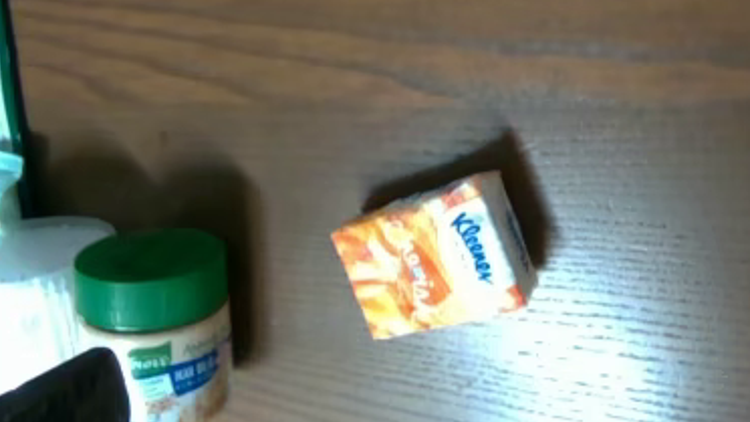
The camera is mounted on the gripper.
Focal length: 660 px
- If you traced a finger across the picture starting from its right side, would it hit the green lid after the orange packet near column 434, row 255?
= yes
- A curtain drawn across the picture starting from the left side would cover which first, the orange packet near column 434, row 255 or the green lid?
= the green lid
